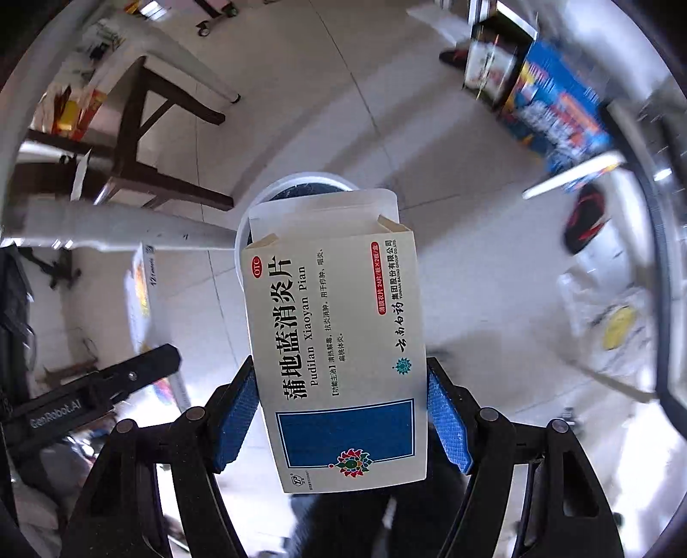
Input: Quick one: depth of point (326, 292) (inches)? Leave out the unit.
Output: 4.0
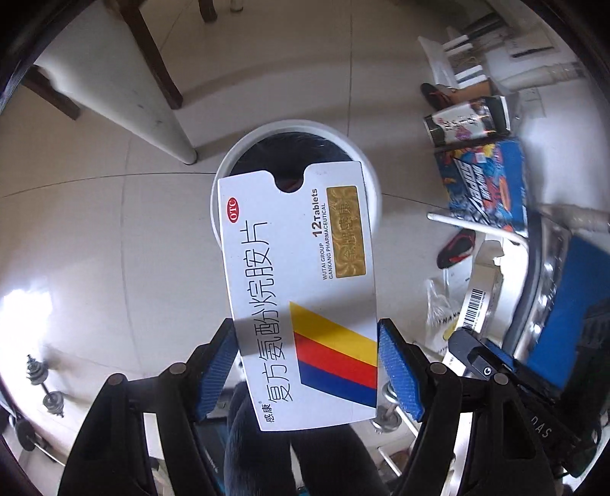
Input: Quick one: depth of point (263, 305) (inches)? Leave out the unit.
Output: 3.3
